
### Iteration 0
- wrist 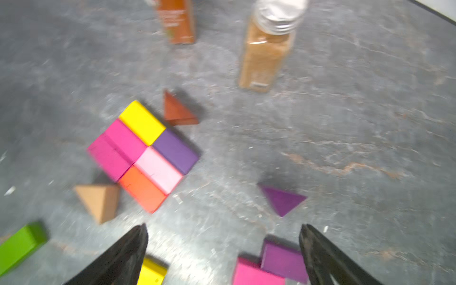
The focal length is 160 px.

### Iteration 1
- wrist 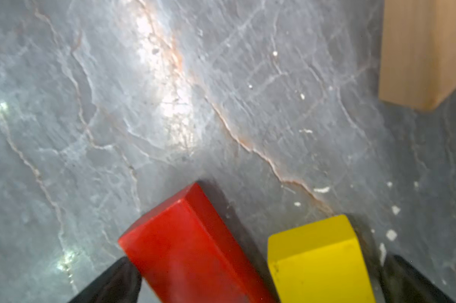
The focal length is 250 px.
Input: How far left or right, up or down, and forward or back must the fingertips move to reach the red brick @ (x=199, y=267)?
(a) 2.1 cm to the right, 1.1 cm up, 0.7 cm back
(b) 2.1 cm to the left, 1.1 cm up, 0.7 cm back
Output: (b)
